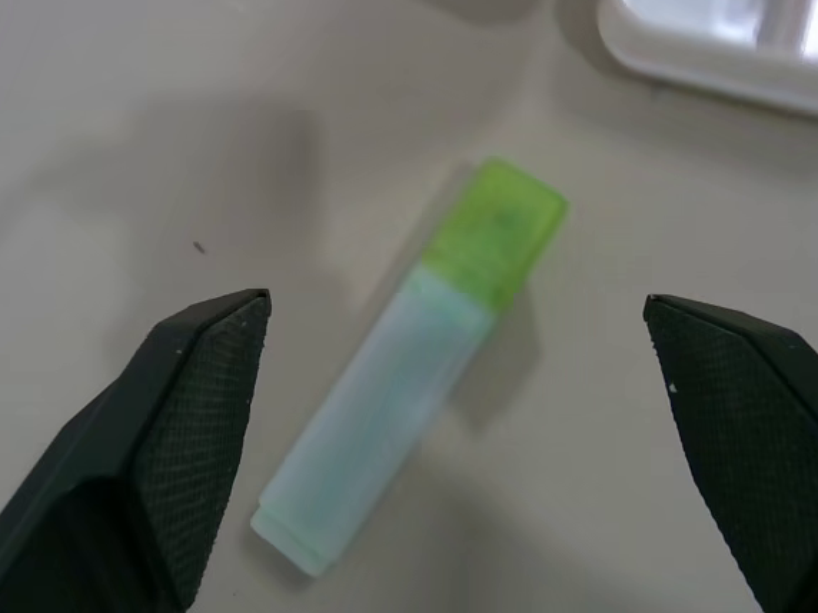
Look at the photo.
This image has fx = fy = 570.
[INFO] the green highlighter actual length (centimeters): 11.1
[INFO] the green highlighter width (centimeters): 2.4
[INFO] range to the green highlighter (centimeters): 14.0
